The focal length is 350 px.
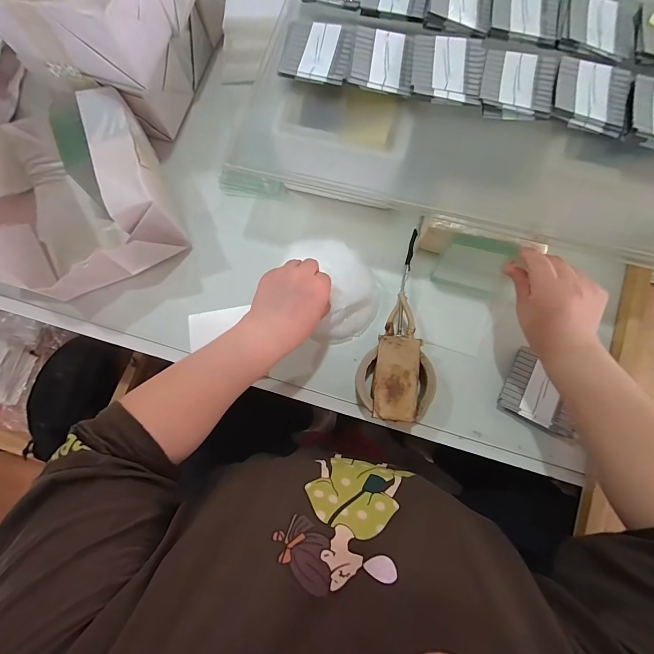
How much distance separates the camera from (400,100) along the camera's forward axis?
0.427m

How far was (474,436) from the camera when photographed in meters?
0.442

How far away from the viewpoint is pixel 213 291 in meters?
0.503

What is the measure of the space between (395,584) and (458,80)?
50.1 centimetres

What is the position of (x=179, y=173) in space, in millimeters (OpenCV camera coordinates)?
(-235, -245, 555)

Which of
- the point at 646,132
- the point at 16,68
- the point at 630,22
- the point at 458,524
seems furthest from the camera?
the point at 16,68

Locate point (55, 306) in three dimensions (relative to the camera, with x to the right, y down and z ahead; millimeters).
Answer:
(-390, -29, 502)

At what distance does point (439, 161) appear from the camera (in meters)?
0.439

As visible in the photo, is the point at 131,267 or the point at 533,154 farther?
the point at 131,267

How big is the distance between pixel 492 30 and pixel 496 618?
1.950 feet

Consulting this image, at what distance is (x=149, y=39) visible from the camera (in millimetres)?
440

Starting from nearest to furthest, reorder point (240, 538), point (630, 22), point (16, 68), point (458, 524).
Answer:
point (240, 538)
point (458, 524)
point (630, 22)
point (16, 68)

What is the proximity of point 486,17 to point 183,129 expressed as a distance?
454 mm

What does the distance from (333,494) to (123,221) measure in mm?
396

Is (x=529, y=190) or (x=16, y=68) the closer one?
(x=529, y=190)

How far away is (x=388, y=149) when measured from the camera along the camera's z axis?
421 mm

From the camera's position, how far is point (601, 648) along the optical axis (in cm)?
21.7

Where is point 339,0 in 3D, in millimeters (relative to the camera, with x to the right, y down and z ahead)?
(15, -416, 446)

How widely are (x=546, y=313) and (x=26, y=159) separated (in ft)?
2.380

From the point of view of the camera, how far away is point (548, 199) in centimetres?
43.3

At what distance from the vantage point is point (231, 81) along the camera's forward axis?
0.565 metres

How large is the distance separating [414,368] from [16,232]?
539 millimetres

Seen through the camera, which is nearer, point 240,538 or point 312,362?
point 240,538
